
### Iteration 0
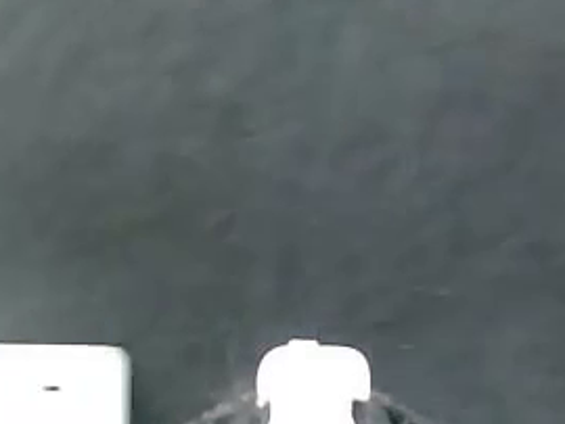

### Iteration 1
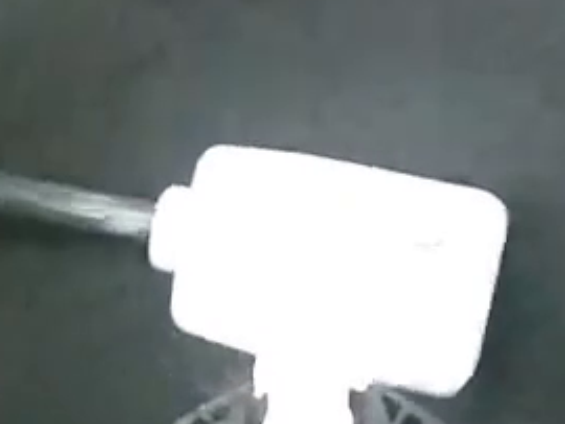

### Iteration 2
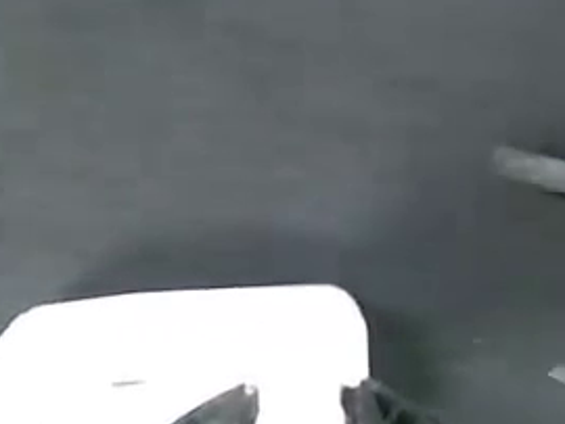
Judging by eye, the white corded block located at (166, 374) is 136 mm from the camera.
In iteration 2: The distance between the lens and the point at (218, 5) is 128 mm.
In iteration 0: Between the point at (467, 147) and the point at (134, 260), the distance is 79 mm.
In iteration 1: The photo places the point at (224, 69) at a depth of 168 mm.
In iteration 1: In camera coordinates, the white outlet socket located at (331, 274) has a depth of 146 mm.
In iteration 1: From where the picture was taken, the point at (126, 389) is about 171 mm away.
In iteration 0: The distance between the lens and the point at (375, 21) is 216 mm.
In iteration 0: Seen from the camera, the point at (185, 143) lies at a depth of 220 mm.
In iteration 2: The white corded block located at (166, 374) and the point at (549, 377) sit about 57 mm from each other.
